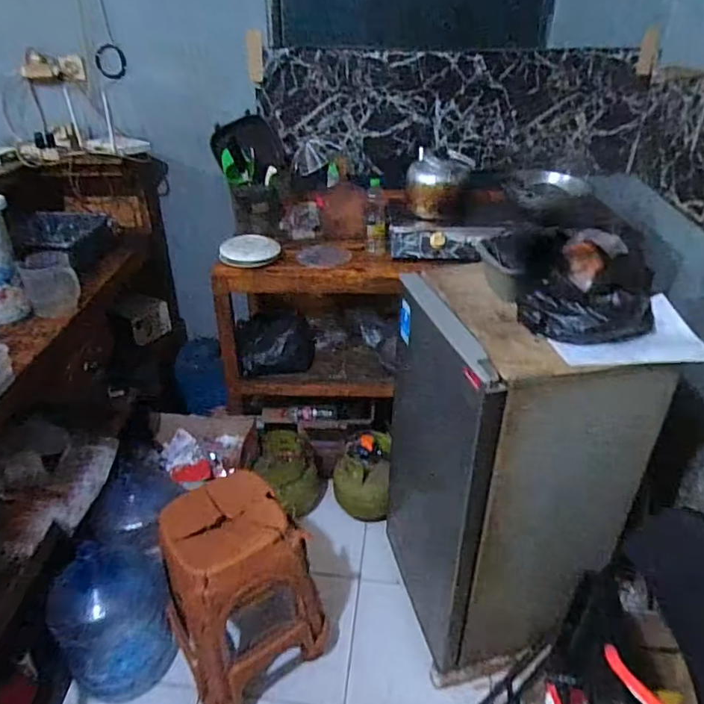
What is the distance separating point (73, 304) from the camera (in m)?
1.45

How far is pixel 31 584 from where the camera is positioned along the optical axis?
4.219ft

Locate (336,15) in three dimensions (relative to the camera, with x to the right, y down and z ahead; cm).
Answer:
(-5.0, -108.5, 168.0)

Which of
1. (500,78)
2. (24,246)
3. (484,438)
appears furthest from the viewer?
(500,78)

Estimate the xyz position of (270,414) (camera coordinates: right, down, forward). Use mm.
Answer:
(-313, 239, 2043)

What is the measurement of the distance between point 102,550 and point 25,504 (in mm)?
245

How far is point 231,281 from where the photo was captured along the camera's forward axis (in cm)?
165.3

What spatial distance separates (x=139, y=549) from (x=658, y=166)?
6.796 feet

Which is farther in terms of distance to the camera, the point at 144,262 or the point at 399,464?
the point at 144,262

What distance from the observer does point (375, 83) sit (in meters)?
1.81

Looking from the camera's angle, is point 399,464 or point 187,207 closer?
point 399,464

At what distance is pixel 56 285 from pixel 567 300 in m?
1.23

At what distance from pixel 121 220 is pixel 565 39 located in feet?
5.39

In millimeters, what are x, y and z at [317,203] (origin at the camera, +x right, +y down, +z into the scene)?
(-121, -525, 1858)

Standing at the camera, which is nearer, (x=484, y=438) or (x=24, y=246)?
(x=484, y=438)

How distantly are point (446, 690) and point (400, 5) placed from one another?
2.05 m

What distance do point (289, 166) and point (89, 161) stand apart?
650 millimetres

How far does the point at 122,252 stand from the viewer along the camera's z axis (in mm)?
1725

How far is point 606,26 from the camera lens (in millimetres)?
1794

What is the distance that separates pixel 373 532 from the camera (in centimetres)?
195.5

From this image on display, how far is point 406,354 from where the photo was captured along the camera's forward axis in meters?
1.41

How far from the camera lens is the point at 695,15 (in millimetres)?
1636

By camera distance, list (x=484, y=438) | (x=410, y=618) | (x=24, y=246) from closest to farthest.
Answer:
1. (x=484, y=438)
2. (x=24, y=246)
3. (x=410, y=618)
